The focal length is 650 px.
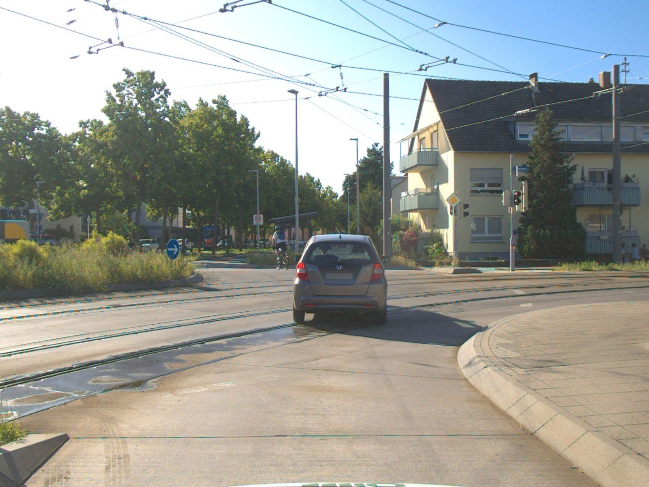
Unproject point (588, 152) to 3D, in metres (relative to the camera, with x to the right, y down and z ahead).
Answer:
(16.25, -5.35, 40.46)

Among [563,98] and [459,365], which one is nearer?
[459,365]

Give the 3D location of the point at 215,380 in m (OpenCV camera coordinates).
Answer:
(-1.19, 1.42, 7.14)

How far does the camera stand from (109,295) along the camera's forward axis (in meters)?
16.4

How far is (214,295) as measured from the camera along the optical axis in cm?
1655

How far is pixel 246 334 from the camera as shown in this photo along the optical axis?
10148 mm

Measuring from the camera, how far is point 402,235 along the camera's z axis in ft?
146

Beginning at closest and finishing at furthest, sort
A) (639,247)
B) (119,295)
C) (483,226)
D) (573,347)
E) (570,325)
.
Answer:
(573,347), (570,325), (119,295), (639,247), (483,226)

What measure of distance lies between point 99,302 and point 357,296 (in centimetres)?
695

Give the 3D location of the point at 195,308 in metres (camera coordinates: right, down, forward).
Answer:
(-2.70, 1.30, 13.69)

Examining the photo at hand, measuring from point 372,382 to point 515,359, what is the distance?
66.1 inches

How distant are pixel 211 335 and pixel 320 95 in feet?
40.1

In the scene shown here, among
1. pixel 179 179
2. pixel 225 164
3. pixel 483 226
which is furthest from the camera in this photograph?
pixel 225 164

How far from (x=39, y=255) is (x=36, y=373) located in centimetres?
1066

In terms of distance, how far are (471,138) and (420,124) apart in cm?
722

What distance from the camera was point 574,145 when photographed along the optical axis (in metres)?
40.8

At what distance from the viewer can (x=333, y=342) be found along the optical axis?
9.60m

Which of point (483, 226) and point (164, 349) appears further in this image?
point (483, 226)

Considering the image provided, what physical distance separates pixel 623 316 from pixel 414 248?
32.4m

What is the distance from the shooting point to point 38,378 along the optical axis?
718 cm

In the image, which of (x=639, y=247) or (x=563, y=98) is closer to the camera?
(x=639, y=247)

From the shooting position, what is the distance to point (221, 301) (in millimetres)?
15044

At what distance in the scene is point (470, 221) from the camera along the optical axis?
132 ft
